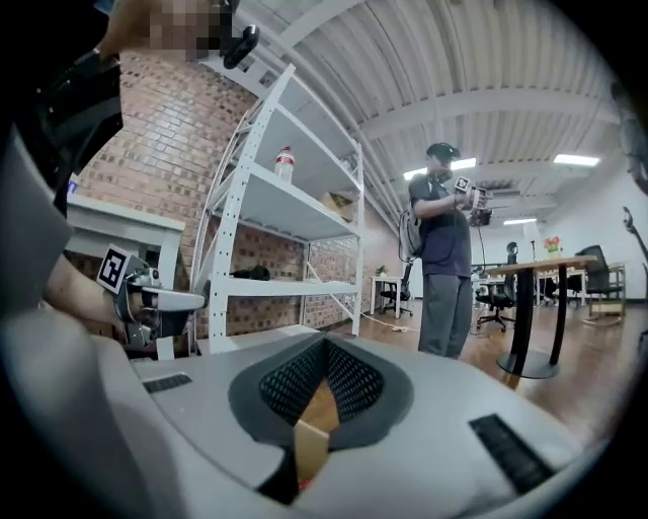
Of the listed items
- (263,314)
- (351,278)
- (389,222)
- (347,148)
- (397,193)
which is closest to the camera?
(263,314)

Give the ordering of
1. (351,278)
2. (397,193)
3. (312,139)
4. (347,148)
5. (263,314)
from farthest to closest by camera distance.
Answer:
(397,193) > (351,278) > (347,148) > (263,314) > (312,139)

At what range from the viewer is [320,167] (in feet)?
3.304

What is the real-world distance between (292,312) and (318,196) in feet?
3.702

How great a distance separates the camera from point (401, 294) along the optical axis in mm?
2680

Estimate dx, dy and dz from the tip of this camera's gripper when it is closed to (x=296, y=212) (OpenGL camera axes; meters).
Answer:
(-0.153, 0.295, -0.711)

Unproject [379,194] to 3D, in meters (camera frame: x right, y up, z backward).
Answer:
(1.196, 1.376, -3.146)

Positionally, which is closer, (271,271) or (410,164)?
(271,271)

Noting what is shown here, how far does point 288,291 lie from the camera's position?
58.3cm

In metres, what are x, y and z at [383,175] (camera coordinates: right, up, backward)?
(1.107, 1.532, -2.618)

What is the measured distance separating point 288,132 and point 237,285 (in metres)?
0.843

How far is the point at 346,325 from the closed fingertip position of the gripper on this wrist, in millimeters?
2063

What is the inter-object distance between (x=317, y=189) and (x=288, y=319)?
3.943ft

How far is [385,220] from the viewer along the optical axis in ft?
13.246

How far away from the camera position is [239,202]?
438mm

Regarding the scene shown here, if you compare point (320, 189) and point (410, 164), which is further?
point (410, 164)

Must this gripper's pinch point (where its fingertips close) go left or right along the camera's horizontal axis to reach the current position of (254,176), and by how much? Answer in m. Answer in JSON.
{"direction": "left", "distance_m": 0.249}

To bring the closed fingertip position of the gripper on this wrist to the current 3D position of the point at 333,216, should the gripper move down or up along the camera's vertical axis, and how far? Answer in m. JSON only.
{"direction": "up", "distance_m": 0.284}

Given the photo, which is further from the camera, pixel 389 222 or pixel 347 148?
pixel 389 222

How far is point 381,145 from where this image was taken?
2.258 m

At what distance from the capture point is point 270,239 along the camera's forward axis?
4.038 feet

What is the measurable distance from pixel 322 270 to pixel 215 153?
1.487 meters

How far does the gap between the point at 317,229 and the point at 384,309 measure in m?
2.636

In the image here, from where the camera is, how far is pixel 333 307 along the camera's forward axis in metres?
1.837

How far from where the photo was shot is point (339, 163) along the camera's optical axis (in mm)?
967

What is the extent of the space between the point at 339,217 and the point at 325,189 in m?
0.527

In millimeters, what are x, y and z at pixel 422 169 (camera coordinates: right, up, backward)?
(1537, 1363, -1981)
